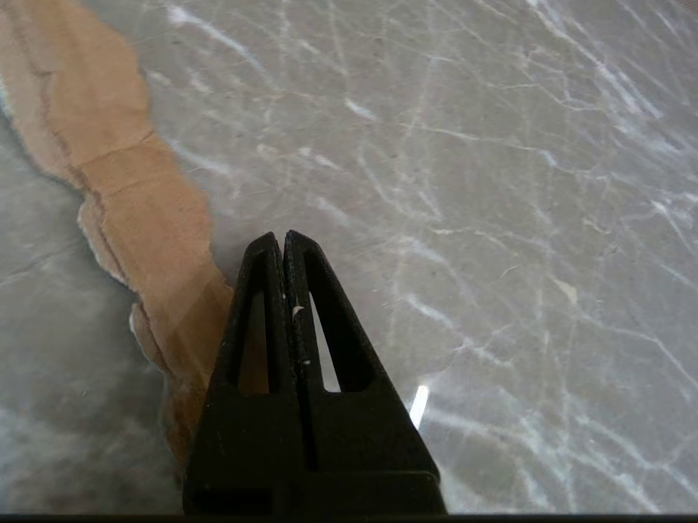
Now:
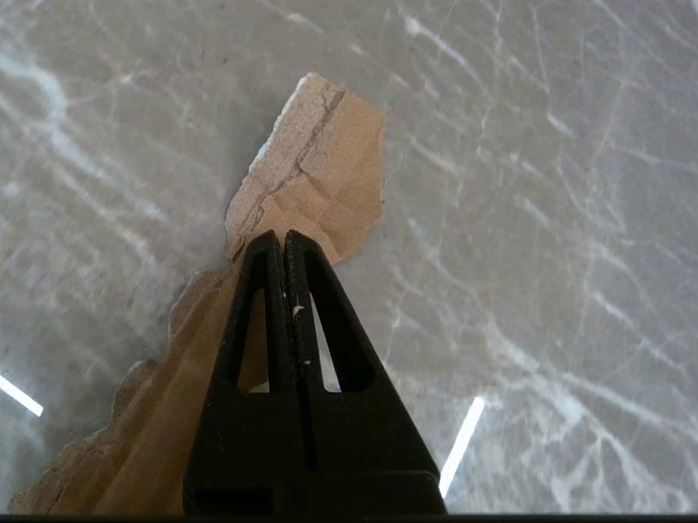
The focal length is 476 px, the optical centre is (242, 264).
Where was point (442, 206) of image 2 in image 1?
[211, 218]
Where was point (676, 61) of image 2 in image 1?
[491, 33]
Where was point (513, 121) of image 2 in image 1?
[303, 110]
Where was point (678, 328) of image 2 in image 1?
[504, 319]
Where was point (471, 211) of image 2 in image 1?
[250, 218]
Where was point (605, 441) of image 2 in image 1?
hidden
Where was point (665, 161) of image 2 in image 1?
[484, 138]
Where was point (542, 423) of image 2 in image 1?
hidden
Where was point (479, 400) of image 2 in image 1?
hidden
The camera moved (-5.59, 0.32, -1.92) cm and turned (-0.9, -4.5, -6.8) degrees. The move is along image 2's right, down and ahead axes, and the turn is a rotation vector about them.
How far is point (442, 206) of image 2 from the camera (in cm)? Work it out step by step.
Same point in image 1: (211, 218)
Lens distortion: small
With the camera's turn undone = (211, 218) rotated by (0.9, 4.5, 6.8) degrees = (254, 209)
Disparity in x = 254 - 442 = -188 px
Pixels from centre = 254 - 242 = 12 px
Depth = (focal length * move right - pixels from centre * move ahead) / disparity = (476 * (-5.59) - 12 * (-1.92)) / (-188) = (-2660.84 - (-23.04)) / (-188) = -2637.8 / (-188) = 14.0 cm
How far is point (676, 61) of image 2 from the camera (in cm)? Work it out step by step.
Same point in image 1: (491, 33)
Lens distortion: small
With the camera's turn undone = (491, 33) rotated by (0.9, 4.5, 6.8) degrees = (571, 47)
Disparity in x = 571 - 676 = -105 px
Pixels from centre = 571 - 242 = 329 px
Depth = (focal length * move right - pixels from centre * move ahead) / disparity = (476 * (-5.59) - 329 * (-1.92)) / (-105) = (-2660.84 - (-631.68)) / (-105) = -2029.16 / (-105) = 19.3 cm
